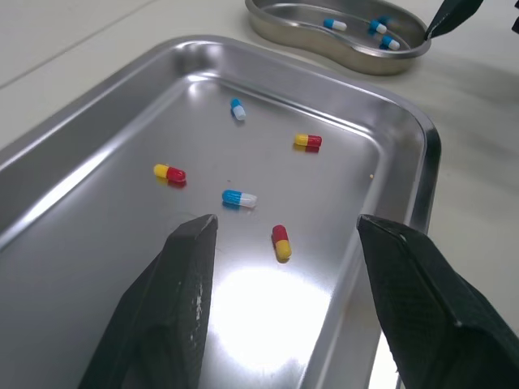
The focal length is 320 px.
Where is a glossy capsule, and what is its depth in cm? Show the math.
Pixel: (173, 174)
Edge pixels: (154, 168), (185, 178)
Span in pixels = sqrt((185 - 154)^2 + (178 - 168)^2) = 33 px
Real span: about 2.0 cm
Depth = focal length * real span / span in pixels = 320 * 2.0 / 33 = 19.4 cm
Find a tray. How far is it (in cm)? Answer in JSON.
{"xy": [87, 218], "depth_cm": 16.9}
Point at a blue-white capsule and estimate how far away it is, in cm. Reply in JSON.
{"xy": [238, 113], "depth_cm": 23.0}
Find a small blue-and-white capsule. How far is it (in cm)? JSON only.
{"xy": [332, 22], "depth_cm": 32.6}
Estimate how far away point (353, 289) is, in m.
0.147
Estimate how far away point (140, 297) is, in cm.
6.3
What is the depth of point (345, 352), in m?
0.127
